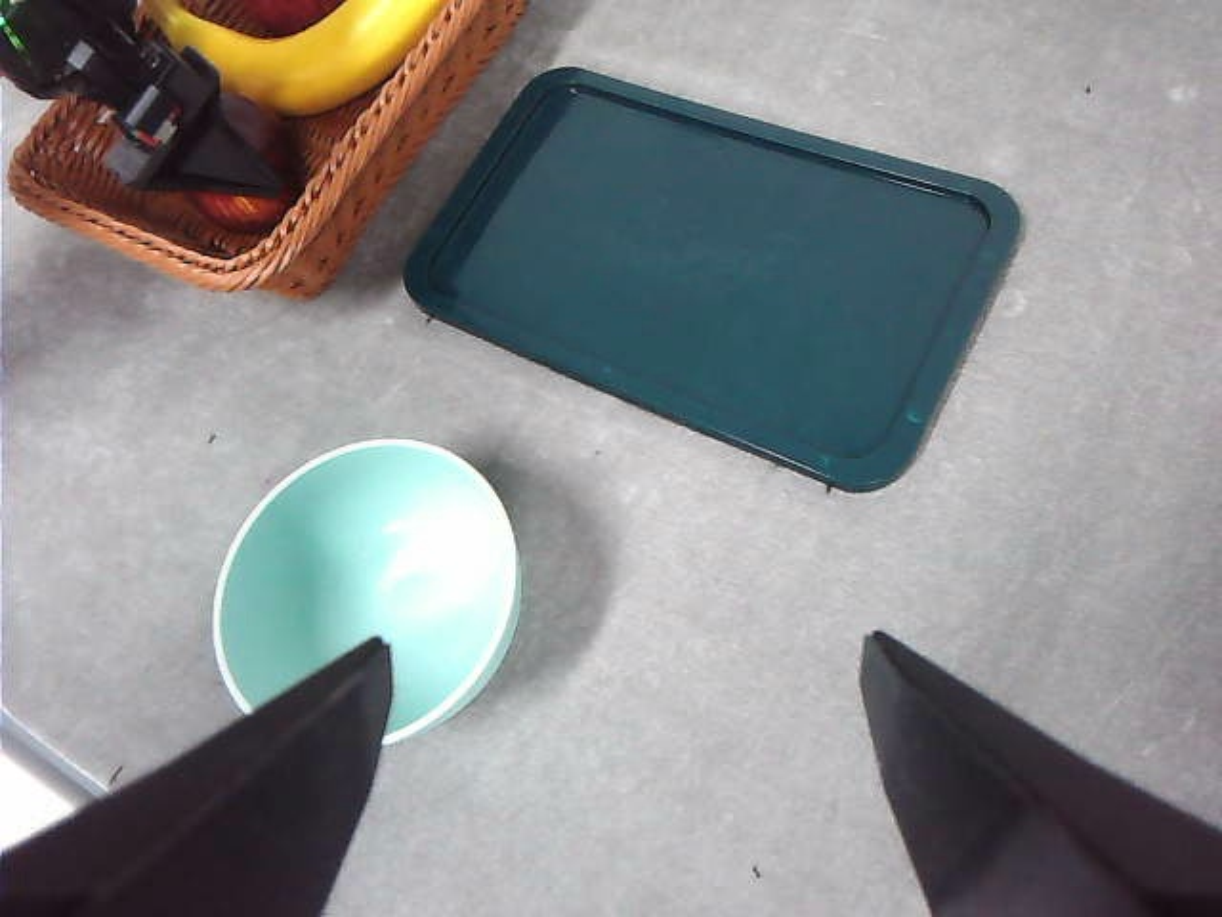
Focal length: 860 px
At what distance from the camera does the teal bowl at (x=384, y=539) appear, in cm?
The camera is 38.9 centimetres from the teal bowl at (x=384, y=539).

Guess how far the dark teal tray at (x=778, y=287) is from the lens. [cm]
Estimated at 40.1 centimetres.

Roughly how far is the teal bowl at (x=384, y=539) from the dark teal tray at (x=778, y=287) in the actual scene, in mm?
214 millimetres or so.

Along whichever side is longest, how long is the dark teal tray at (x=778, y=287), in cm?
26.8 centimetres or so.

